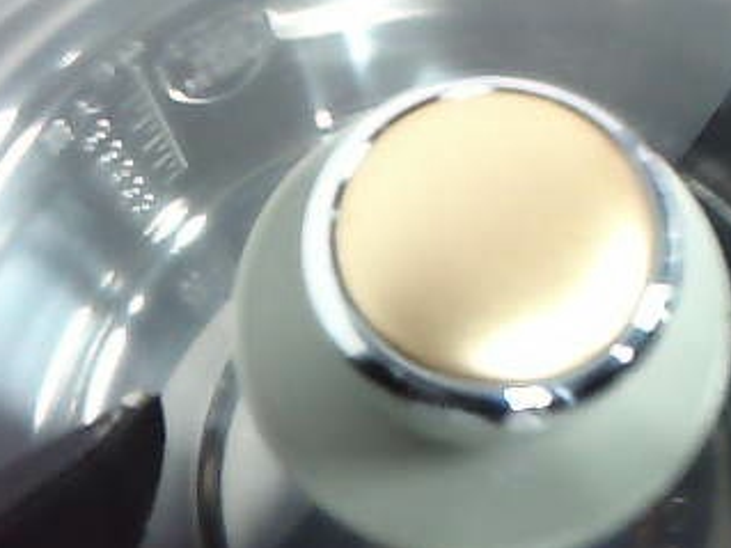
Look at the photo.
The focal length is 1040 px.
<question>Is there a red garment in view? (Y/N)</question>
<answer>N</answer>
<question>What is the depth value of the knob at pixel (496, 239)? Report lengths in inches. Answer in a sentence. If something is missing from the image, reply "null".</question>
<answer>The depth of the knob at pixel (496, 239) is 5.2 inches.</answer>
